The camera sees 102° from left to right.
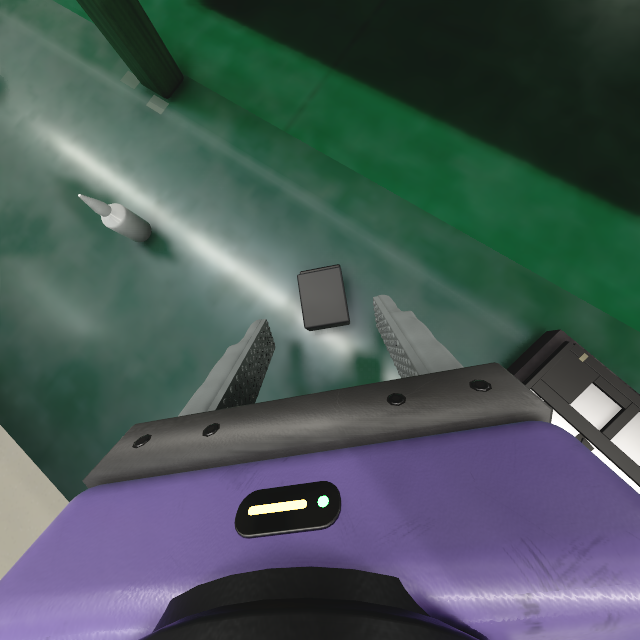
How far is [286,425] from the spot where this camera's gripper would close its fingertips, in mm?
123

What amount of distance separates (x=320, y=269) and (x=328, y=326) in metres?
0.06

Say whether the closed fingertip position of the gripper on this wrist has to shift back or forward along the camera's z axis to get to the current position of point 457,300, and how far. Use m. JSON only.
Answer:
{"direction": "forward", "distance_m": 0.047}

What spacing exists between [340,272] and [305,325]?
0.181 ft

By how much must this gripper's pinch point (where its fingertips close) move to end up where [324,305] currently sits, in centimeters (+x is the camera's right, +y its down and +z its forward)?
(0.2, -1.5, 3.7)

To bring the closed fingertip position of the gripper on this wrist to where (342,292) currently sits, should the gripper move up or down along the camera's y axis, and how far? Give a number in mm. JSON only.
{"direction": "up", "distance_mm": 26}

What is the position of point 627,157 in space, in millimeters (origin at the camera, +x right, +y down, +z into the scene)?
(275, -145, 231)

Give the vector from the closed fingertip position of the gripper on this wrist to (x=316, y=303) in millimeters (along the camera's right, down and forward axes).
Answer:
(-5, -16, 38)

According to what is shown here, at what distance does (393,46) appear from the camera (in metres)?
0.28

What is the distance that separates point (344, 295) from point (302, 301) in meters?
0.04

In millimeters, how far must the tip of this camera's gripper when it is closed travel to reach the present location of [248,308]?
103

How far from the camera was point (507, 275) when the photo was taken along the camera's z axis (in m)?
0.23

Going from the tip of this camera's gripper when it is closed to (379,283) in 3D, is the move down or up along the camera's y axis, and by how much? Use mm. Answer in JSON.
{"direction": "up", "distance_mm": 37}

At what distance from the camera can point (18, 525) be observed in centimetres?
105.9

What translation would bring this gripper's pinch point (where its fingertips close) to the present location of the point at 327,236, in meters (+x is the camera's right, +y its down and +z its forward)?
(0.006, -0.085, 0.071)

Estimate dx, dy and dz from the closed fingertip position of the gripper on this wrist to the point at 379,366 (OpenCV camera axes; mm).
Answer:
(52, 40, 48)

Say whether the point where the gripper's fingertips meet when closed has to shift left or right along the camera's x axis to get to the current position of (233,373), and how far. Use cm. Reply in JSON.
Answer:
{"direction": "left", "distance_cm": 4.2}

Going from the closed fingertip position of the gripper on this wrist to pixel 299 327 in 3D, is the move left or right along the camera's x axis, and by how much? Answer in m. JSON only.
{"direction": "left", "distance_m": 0.021}

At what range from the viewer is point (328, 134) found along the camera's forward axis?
27.2 centimetres

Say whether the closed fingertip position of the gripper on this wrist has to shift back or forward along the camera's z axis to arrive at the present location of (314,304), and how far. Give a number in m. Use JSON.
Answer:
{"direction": "forward", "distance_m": 0.038}
